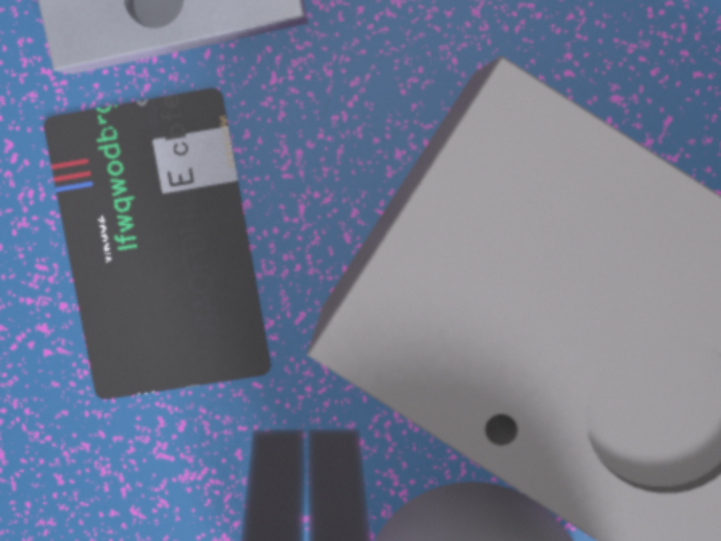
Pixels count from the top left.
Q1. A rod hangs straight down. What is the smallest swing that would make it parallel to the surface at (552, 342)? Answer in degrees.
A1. 90

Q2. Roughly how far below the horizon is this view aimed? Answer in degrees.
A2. 81

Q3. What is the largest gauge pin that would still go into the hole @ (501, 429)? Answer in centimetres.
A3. 0.8

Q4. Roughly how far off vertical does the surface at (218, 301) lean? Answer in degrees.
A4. 90

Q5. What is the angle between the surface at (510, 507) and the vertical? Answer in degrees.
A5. 6

